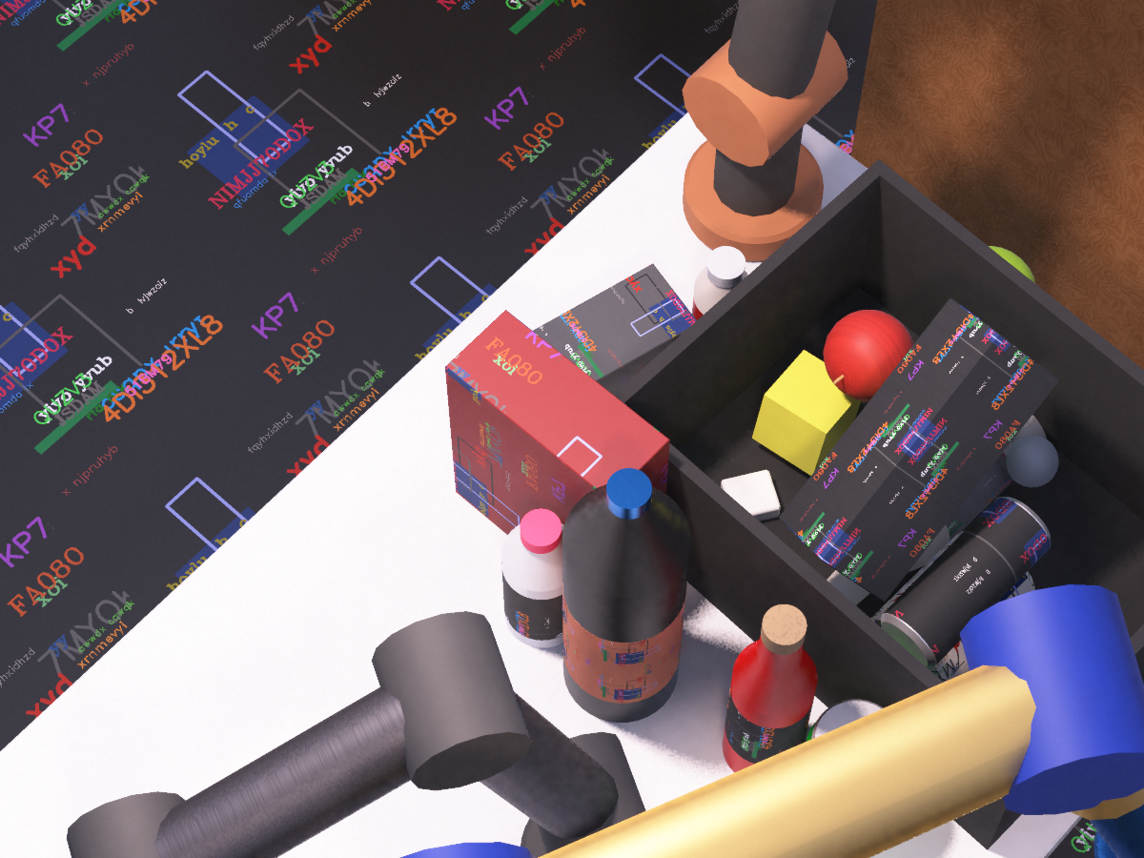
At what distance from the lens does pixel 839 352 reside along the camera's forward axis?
1.97 metres

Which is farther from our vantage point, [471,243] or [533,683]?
[471,243]

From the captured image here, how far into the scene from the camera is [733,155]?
204.6cm

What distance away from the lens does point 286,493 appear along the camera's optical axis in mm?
2064

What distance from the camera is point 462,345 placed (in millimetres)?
2126

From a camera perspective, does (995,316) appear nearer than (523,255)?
Yes

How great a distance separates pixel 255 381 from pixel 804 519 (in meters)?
1.12

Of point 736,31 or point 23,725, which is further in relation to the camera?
point 23,725

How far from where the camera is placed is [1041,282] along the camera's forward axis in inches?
102.23

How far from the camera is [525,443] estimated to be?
1.87 m

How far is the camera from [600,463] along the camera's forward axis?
1.84 m

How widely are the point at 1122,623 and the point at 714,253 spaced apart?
0.68m

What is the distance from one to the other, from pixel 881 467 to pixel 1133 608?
301 millimetres

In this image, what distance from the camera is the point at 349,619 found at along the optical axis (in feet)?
6.61

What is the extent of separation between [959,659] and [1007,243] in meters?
0.76

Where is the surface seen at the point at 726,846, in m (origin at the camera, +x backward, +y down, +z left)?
(-1.321, 0.210, -0.078)

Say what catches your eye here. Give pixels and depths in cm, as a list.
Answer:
- box (917, 450): 182.8 cm

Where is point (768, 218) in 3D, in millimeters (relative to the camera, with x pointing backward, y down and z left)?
(-2141, -172, -161)
